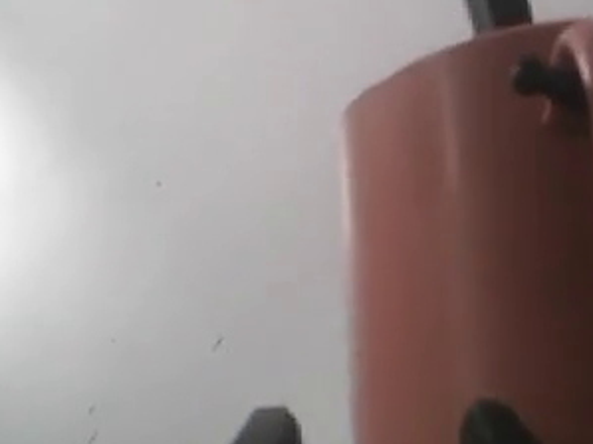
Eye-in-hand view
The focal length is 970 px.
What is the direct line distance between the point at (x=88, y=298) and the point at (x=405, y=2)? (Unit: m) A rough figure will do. 0.27m.
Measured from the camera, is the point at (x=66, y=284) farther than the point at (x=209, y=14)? No.
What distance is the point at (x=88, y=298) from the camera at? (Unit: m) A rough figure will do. 0.56m.
